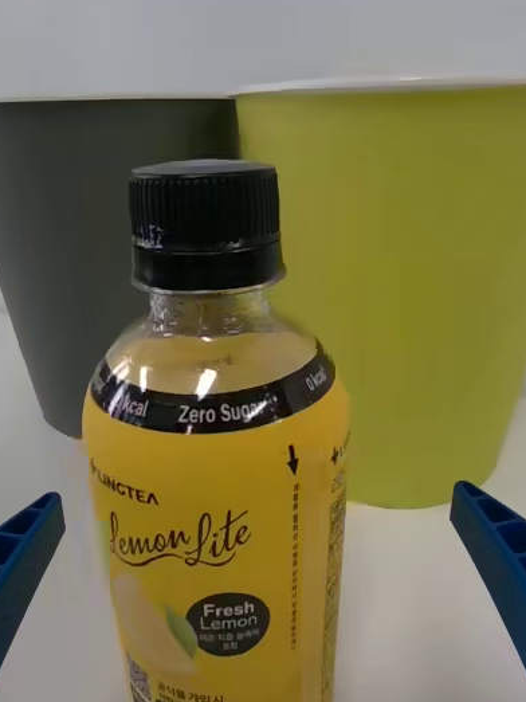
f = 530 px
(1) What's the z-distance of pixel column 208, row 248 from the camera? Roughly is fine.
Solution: ~4 inches.
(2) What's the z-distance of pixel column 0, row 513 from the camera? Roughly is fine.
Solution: ~12 inches.
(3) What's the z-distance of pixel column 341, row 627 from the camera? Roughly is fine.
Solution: ~9 inches.
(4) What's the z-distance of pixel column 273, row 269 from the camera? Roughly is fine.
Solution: ~4 inches.
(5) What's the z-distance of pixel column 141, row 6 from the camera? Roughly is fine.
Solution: ~17 inches.
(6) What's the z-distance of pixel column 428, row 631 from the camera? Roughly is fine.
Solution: ~9 inches.
